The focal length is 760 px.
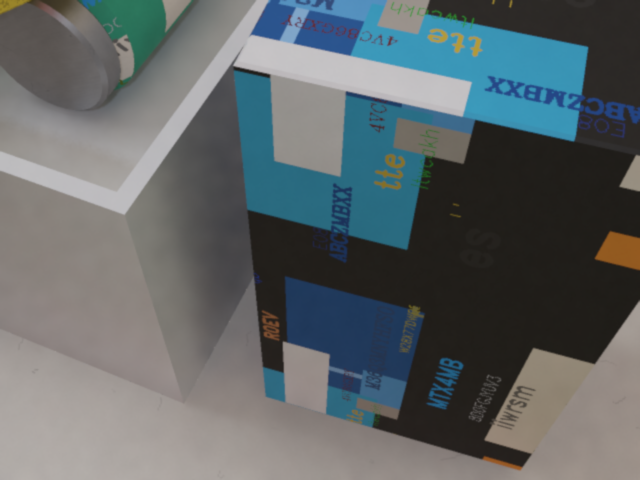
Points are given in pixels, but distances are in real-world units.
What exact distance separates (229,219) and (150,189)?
2.76 inches

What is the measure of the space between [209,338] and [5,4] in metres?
0.161

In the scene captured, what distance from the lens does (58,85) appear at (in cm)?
35.9

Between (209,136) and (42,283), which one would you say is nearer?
(209,136)

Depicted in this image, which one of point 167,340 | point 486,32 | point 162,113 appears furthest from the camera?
point 162,113

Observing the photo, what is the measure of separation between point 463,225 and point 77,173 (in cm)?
23.2

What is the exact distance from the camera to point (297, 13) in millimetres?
167

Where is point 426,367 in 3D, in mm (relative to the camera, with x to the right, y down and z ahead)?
(33, 40, 237)

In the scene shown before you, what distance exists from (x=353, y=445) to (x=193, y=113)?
5.53 inches

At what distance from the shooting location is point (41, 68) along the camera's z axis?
0.354 m

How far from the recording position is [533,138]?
5.89 inches

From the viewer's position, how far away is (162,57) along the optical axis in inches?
15.82

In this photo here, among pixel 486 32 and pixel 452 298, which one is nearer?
pixel 486 32

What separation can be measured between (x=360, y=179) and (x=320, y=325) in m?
0.074

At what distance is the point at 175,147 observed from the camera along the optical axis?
21.1cm

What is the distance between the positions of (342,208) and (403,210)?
0.016 m

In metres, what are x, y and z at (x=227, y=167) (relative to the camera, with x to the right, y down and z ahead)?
(-0.031, -0.024, 0.254)

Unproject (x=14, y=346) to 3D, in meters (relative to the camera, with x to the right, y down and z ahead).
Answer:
(-0.123, 0.043, 0.306)

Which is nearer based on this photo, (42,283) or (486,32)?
(486,32)

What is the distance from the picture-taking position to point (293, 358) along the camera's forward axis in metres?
0.260

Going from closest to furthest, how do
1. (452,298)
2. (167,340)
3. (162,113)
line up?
(452,298), (167,340), (162,113)

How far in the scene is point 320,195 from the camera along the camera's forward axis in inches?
7.24

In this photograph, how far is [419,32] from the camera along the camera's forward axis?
0.537ft
